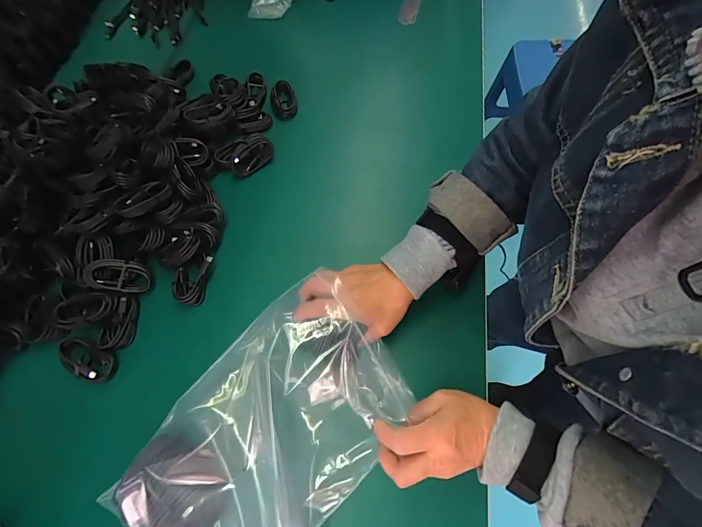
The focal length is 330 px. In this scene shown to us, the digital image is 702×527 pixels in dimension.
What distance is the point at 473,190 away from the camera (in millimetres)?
350

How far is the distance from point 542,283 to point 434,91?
0.91m

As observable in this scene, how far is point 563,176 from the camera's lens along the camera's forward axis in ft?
0.75

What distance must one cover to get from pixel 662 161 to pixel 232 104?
1.837ft

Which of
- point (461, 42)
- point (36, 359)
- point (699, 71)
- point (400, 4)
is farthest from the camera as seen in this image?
point (461, 42)

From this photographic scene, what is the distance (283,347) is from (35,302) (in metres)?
0.34

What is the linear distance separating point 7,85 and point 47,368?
1.722ft

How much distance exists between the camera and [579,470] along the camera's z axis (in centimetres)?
26.1

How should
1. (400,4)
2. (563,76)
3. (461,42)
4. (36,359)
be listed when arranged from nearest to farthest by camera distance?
1. (563,76)
2. (36,359)
3. (400,4)
4. (461,42)

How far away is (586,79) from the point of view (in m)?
0.22

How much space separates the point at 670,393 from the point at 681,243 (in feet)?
0.25

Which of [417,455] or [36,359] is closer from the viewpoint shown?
[417,455]

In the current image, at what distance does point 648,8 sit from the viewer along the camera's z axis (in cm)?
16.6

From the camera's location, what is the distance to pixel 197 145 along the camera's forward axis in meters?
0.53

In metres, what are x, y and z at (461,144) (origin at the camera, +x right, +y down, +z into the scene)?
(0.389, -0.418, 1.178)

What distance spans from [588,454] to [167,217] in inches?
21.20

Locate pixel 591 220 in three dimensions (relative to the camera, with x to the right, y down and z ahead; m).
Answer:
(0.124, -0.022, 0.173)

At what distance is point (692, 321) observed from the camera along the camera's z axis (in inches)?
7.08

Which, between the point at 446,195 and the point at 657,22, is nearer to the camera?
the point at 657,22

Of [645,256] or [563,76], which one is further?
[563,76]

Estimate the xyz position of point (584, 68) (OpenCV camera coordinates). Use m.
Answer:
(0.151, -0.126, 0.216)

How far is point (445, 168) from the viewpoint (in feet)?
3.91

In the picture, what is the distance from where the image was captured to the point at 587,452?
26.5 centimetres
